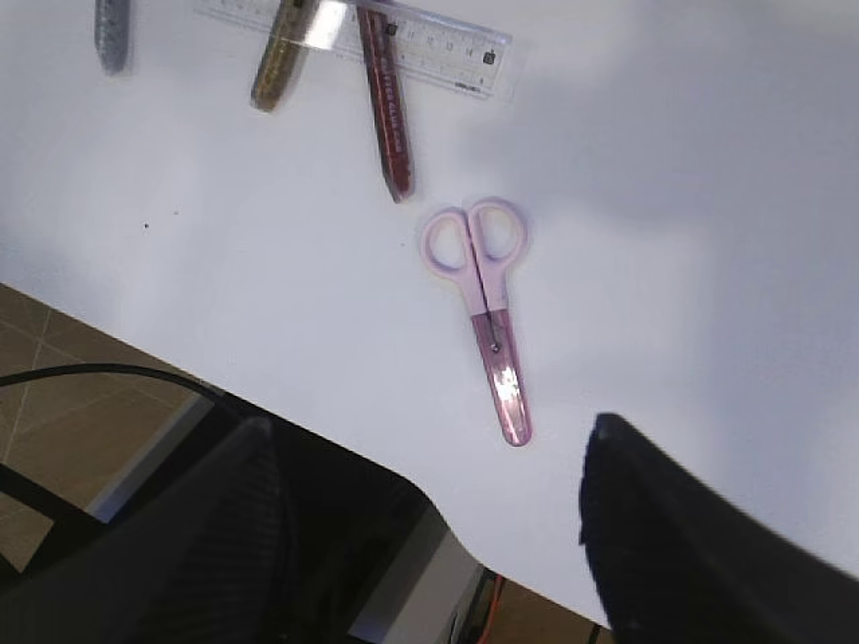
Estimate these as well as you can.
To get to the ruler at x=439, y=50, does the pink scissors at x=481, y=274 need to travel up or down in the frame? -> up
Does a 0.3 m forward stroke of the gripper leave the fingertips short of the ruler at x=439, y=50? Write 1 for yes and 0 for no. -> 0
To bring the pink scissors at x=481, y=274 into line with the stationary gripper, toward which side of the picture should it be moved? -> left
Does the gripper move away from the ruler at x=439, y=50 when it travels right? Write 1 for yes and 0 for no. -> 0
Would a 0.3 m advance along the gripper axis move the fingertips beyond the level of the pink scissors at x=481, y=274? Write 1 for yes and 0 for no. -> 1
